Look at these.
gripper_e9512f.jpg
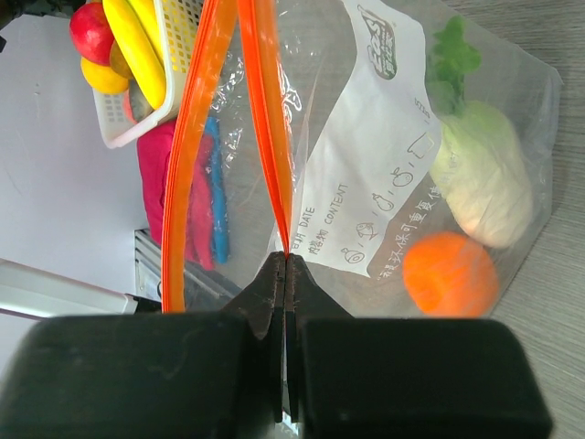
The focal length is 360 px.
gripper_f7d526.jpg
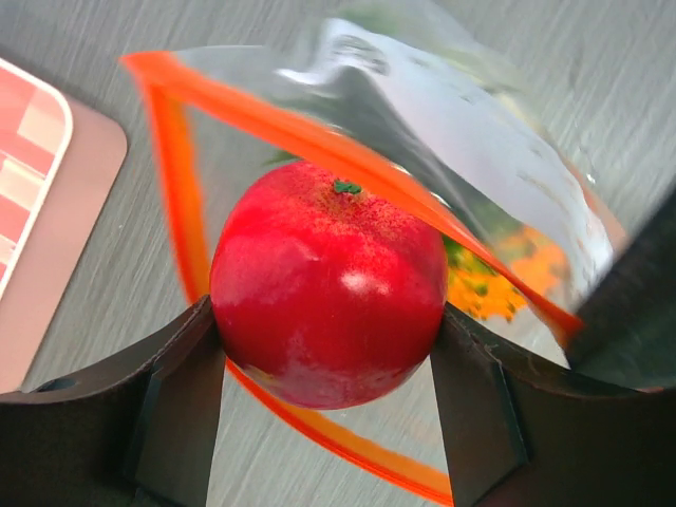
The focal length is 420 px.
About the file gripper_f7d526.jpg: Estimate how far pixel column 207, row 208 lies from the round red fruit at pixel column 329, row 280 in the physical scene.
About 0.285 metres.

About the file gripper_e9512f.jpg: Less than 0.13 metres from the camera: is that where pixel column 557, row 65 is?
nope

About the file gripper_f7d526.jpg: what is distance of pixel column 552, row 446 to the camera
Maybe 0.063 metres.

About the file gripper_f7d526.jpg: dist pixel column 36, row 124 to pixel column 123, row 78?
Best guess: 0.094 metres.

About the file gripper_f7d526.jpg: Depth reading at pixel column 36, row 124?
About 0.378 metres from the camera.

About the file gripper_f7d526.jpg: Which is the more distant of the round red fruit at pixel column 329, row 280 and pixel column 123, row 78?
Pixel column 123, row 78 is the more distant one.

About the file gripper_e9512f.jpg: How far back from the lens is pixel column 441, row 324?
Somewhere near 0.035 metres.

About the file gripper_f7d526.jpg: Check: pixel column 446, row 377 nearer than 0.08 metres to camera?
nope

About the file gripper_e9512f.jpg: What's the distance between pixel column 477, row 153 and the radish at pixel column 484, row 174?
Around 0.016 metres, point to point.

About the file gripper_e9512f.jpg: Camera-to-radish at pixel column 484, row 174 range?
Roughly 0.252 metres.

